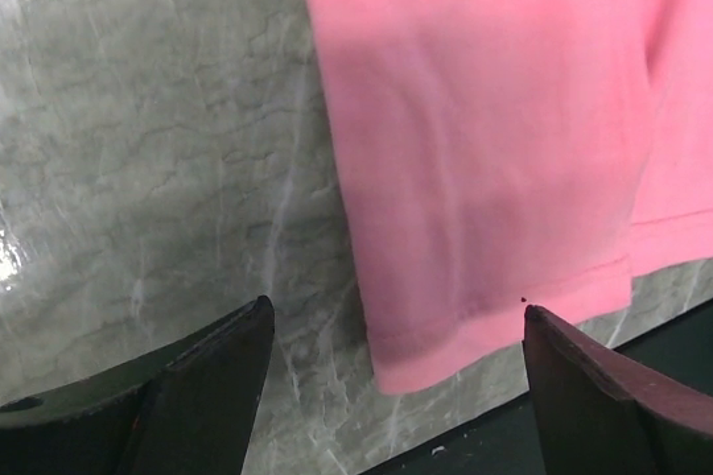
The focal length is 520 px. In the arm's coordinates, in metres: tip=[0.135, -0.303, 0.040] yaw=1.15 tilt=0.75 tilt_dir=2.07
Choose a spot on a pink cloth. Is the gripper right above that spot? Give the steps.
Pink cloth: pixel (543, 96)
Going straight down, the gripper lands at: (366, 289)
Gap right in the image ≈ 0.068 m
Gap up in the image ≈ 0.060 m
Image right, in the arm's axes = (cos(yaw), sin(yaw)) = (cos(1.15), sin(1.15)) = (0.408, 0.913)
Image up, in the arm's axes = (-sin(yaw), cos(yaw)) = (-0.913, 0.408)
Move = gap right · image right + gap up · image up = 0.068 · (0.408, 0.913) + 0.060 · (-0.913, 0.408) = (-0.027, 0.087) m
Goal = tip + move = (0.135, -0.303) + (-0.027, 0.087) = (0.108, -0.216) m
Length of the move = √((-0.027)² + 0.087²) = 0.091 m
Lined up (within 0.02 m)? 0.091 ≥ 0.02, so no
